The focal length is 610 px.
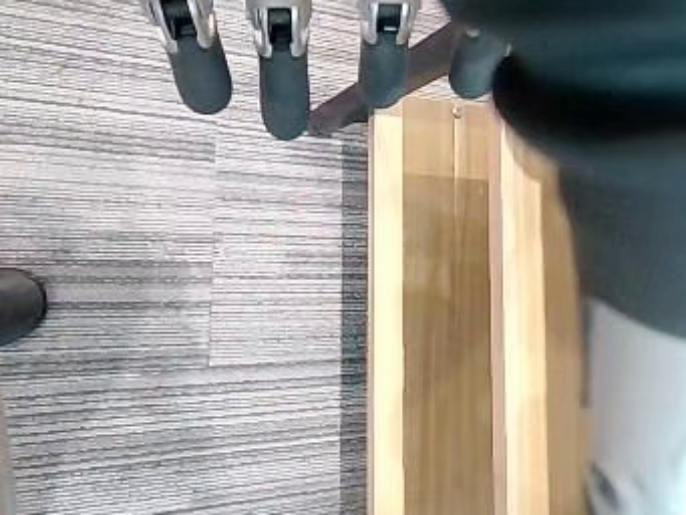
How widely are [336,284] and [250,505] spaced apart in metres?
0.23

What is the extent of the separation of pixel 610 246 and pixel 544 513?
360mm

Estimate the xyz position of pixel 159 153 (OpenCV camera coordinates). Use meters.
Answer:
(-0.171, -0.097, 0.553)

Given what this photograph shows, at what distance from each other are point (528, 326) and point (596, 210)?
330 millimetres

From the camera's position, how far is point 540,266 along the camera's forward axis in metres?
0.39

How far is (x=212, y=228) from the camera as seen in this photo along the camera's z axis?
575mm

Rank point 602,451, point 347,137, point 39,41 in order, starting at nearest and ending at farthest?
point 602,451 → point 39,41 → point 347,137

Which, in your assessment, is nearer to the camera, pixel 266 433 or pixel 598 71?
pixel 598 71

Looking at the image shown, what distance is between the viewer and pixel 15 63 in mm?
498

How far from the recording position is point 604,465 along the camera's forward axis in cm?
9.9

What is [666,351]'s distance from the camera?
7.3 centimetres

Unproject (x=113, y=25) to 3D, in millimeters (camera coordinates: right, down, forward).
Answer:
(-210, -213, 533)

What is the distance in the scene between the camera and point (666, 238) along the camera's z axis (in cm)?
6.8

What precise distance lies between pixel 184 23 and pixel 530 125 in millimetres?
86

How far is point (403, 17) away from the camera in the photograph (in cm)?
15.0

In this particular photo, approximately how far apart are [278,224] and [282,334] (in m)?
0.11

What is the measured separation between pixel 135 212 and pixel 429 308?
0.922 feet

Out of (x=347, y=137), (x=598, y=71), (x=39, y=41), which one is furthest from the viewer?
(x=347, y=137)

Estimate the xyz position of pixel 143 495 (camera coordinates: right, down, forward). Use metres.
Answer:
(-0.178, 0.211, 0.549)

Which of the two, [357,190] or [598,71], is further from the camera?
[357,190]

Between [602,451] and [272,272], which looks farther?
[272,272]

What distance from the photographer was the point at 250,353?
0.59m

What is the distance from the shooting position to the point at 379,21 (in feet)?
0.50
